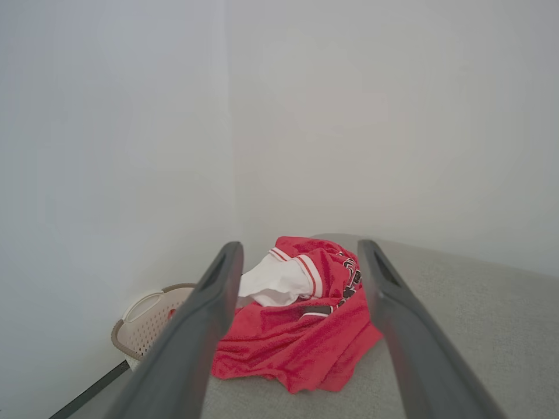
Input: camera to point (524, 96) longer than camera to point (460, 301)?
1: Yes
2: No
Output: 1
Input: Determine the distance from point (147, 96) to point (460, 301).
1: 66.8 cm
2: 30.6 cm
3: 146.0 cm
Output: 1
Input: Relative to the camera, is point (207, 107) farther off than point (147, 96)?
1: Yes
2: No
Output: 1
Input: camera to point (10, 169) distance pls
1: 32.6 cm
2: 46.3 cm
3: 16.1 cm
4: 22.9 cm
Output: 2
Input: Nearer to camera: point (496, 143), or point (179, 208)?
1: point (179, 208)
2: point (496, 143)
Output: 2
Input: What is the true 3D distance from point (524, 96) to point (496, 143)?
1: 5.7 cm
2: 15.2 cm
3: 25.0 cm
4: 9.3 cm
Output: 4
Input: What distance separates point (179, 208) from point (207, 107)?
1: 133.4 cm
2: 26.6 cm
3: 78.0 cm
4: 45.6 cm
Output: 2
